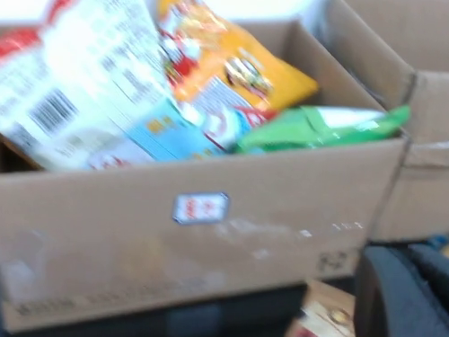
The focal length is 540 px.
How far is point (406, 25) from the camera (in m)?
0.571
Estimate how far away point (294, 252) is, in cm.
44.2
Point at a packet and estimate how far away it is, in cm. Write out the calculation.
Location: (306, 126)
Edge pixels: (250, 132), (409, 118)
Apparent size = √((409 − 250)² + (132 − 118)²) = 160 px
True size ≈ 12.0 cm
Distance from the camera = focal length × true size / apparent size = 540 × 12.0 / 160 = 40.5 cm
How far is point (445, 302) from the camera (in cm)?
9.3
